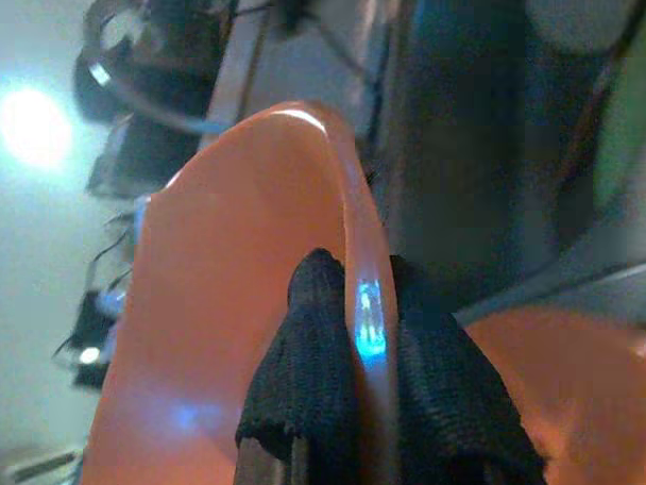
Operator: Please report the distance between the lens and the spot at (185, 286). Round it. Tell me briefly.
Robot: Maybe 21 centimeters.
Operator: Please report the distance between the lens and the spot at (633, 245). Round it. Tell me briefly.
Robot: Maybe 14 centimeters.
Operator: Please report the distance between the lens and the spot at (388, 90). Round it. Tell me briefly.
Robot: Maybe 61 centimeters.
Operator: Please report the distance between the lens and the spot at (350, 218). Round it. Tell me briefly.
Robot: Maybe 8 centimeters.
